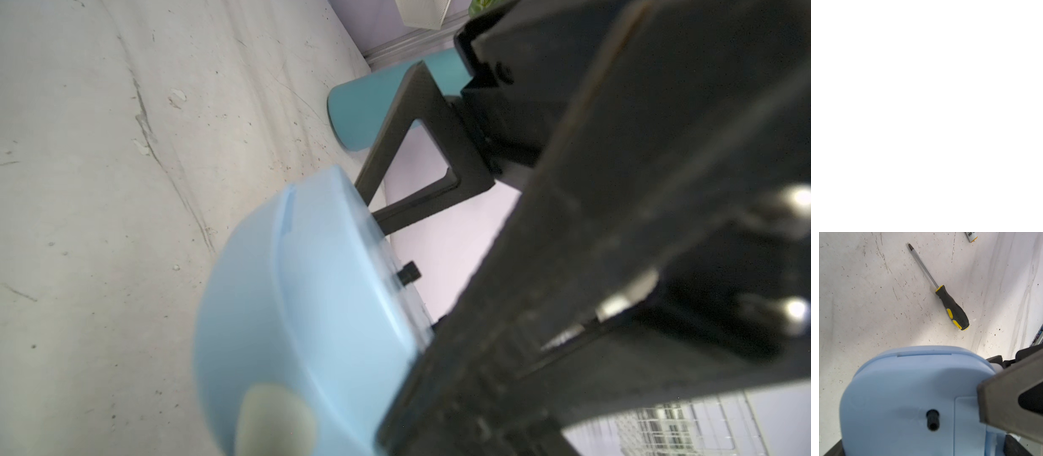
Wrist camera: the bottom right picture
**Question:** State the lateral offset of the alarm seen at x=895, y=402 with respect to the gripper tips.
**Answer:** left: 1.6 cm

**Question:** How far away from the viewer does the alarm seen at x=895, y=402 sit?
**Answer:** 7.0 cm

